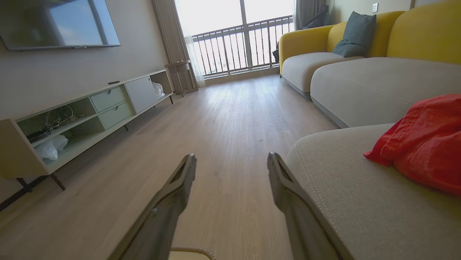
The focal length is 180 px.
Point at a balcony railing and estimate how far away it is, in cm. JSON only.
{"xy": [226, 57], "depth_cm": 359.0}
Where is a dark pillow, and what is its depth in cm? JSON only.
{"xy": [354, 45], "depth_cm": 149.5}
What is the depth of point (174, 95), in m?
3.232
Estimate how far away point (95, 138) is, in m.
1.337
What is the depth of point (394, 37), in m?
1.227
